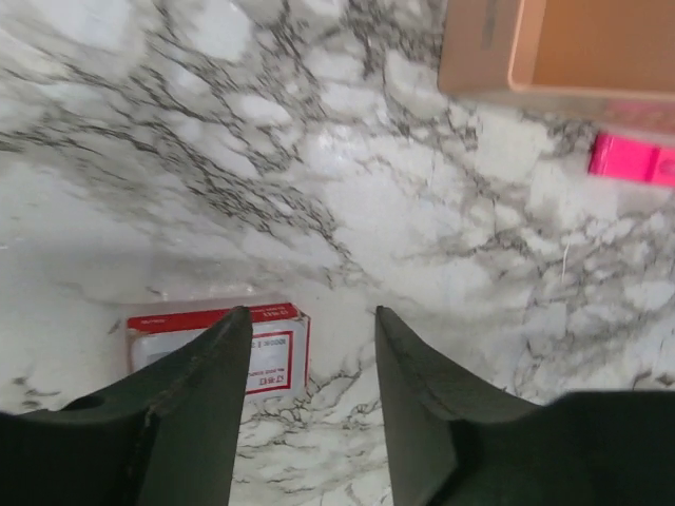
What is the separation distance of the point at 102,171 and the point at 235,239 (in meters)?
0.054

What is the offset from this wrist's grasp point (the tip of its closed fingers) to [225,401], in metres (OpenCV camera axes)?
(-0.018, 0.015, -0.041)

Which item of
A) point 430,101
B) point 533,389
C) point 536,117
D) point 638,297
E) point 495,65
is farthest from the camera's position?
point 638,297

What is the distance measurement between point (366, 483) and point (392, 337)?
0.185 meters

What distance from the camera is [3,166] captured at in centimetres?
14.3

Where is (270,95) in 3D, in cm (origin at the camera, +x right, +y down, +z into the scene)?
(-2.6, -6.1, 17.8)

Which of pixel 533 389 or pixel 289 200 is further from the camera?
pixel 533 389

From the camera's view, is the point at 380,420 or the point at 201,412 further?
the point at 380,420

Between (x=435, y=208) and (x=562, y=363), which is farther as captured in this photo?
(x=562, y=363)

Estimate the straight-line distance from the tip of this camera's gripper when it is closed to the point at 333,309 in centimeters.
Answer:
7.0

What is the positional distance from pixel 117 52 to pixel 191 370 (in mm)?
117

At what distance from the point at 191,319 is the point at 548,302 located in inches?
9.04

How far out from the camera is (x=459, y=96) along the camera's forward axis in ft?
0.716

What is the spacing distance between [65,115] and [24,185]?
2.6 cm

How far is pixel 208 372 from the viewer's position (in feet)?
0.306

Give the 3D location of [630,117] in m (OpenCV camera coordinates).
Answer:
(0.150, -0.070, 0.234)

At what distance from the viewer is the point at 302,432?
228mm

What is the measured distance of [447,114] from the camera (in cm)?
22.1

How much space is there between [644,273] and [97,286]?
0.371m

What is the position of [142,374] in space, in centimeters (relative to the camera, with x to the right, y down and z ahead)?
(-3.8, 2.4, 8.9)

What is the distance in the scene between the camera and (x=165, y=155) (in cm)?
16.6

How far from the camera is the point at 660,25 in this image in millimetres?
183

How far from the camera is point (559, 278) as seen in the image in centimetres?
29.8

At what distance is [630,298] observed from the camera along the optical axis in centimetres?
34.7

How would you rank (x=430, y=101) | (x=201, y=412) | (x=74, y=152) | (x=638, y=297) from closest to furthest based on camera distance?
(x=201, y=412) < (x=74, y=152) < (x=430, y=101) < (x=638, y=297)

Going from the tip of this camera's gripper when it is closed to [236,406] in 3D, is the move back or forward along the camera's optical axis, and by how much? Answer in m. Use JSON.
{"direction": "back", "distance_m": 0.028}

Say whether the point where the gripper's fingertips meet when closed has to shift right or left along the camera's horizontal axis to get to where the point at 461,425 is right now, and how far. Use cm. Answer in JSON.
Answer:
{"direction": "right", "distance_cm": 2.3}
